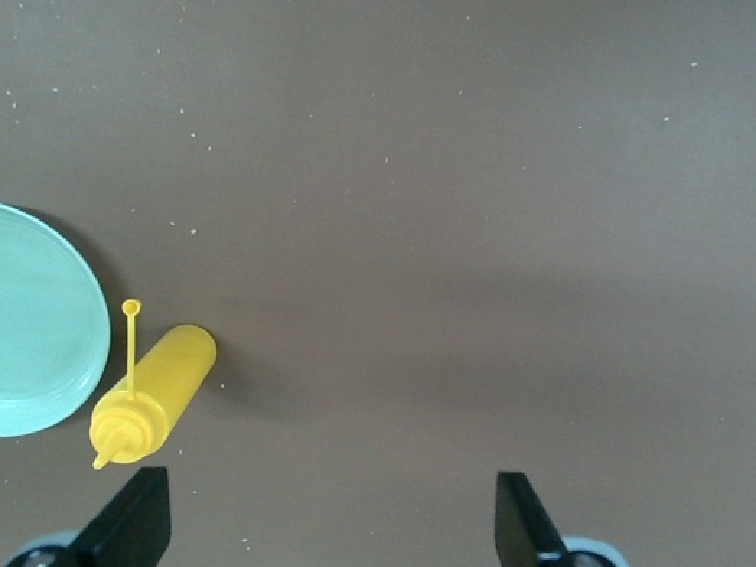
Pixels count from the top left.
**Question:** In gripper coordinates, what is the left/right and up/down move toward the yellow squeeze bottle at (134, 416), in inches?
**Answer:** Left 5.1 in / down 1.5 in

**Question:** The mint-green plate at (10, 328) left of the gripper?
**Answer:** Yes

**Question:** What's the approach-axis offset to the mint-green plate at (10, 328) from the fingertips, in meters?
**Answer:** 0.305 m

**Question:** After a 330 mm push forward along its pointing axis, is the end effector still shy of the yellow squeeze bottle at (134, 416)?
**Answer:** No

